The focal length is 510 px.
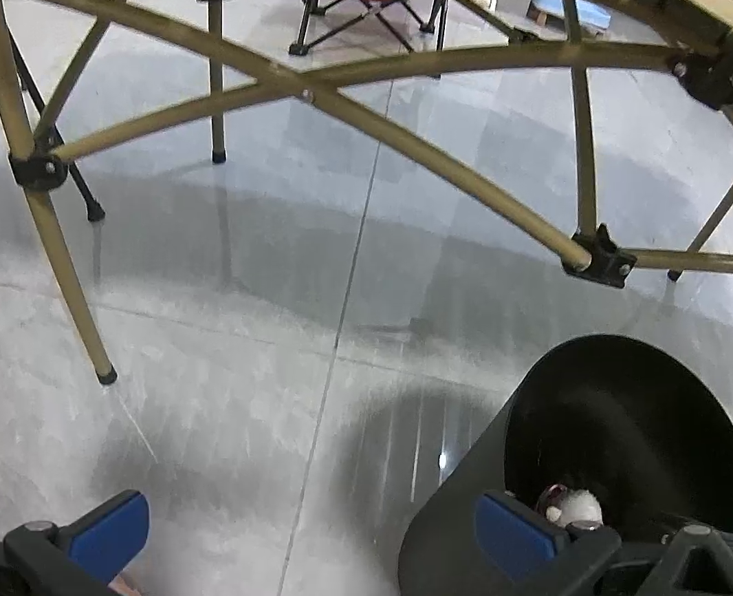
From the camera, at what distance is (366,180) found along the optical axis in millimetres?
825

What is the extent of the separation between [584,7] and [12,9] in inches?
80.74

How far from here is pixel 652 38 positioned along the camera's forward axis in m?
2.167

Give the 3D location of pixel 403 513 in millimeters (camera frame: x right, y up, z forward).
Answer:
(42, -221, 500)

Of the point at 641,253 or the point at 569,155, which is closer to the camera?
the point at 641,253

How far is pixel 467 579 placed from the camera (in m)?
0.292

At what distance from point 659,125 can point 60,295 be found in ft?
5.044

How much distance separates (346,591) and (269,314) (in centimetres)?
34.2

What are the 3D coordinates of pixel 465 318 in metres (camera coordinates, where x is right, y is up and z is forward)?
(0.133, -0.026, 0.678)

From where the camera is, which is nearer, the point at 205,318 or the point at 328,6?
the point at 205,318

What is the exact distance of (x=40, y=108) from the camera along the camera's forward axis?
55.8 cm

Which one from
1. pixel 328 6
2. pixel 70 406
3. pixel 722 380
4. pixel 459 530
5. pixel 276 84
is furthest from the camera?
pixel 328 6

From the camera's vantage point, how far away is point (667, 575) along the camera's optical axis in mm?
68

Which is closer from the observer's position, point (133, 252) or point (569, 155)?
point (133, 252)

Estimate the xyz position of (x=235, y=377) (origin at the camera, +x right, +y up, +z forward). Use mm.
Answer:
(-149, -89, 568)

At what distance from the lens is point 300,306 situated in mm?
645

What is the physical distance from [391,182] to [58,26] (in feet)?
3.880

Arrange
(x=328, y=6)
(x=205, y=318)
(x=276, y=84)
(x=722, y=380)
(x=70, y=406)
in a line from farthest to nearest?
(x=328, y=6) → (x=722, y=380) → (x=205, y=318) → (x=70, y=406) → (x=276, y=84)

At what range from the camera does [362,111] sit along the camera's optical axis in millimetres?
258

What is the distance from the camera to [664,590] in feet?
0.206

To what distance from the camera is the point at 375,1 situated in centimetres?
139.0

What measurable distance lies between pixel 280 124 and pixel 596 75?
109.9 centimetres

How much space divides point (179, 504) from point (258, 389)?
0.158 m
